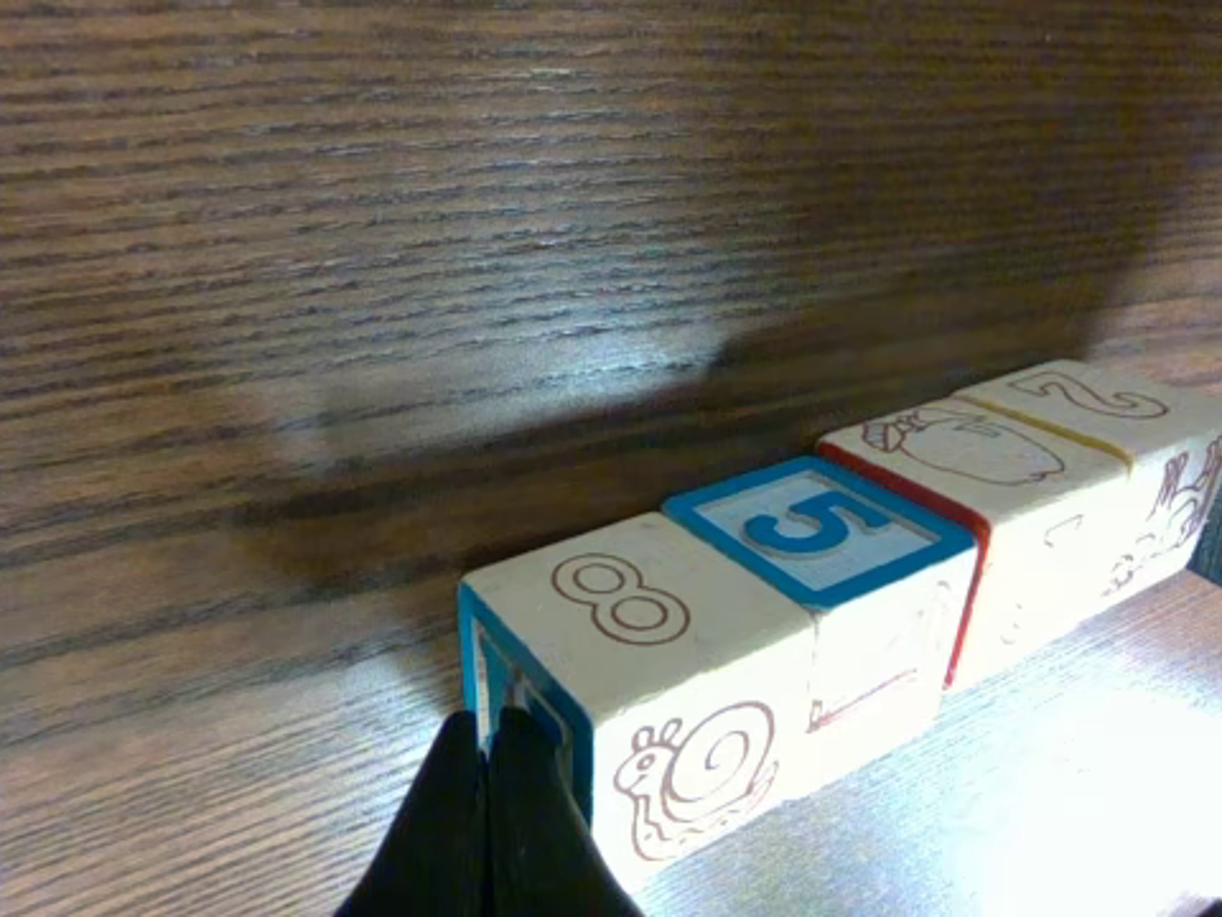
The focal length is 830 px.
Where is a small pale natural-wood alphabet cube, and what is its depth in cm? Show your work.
Position in the image: (632, 638)
Endpoints: (527, 553), (769, 805)
Span in the image = sqrt((769 - 527)^2 + (805 - 553)^2) = 349 px
True span ≈ 4.2 cm
Distance from the camera = focal length * true span / span in the image = 830 * 4.2 / 349 = 10.0 cm
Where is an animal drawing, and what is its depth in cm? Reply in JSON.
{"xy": [693, 778], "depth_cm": 9.1}
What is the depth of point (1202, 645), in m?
0.251
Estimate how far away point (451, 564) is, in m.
0.105
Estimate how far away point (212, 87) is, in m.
0.073
